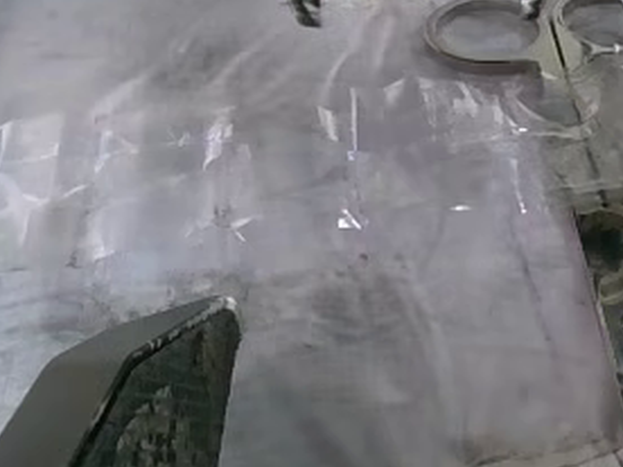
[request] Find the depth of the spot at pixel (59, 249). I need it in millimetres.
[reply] Around 130 millimetres.
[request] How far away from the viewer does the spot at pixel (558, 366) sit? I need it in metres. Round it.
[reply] Around 0.10 metres.
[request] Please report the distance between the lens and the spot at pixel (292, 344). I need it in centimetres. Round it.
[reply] Around 11 centimetres.
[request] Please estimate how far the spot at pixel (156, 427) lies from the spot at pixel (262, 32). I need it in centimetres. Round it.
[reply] Around 10 centimetres.
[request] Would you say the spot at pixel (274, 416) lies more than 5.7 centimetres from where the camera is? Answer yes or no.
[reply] Yes.
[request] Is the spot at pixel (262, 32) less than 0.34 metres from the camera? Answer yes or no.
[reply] Yes.
